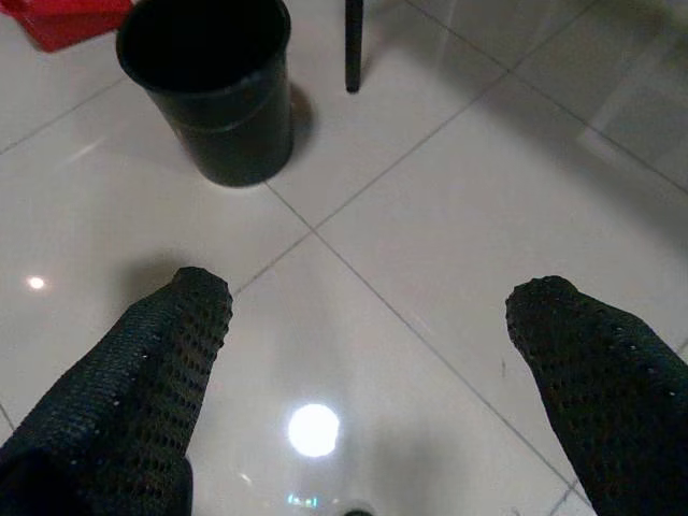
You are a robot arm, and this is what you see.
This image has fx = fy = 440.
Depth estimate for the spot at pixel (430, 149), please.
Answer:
82.2 centimetres
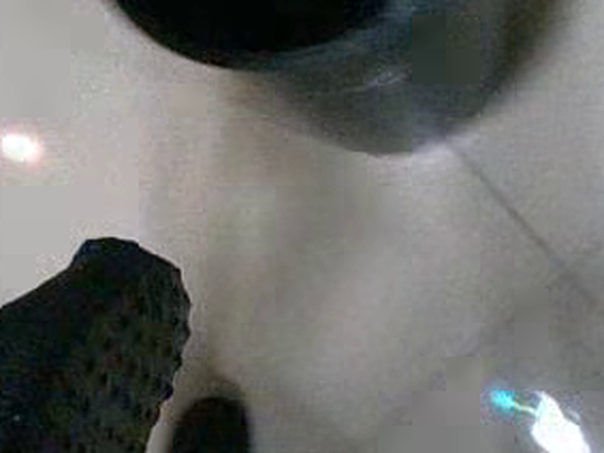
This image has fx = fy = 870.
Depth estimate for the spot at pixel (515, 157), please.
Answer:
62.1 centimetres
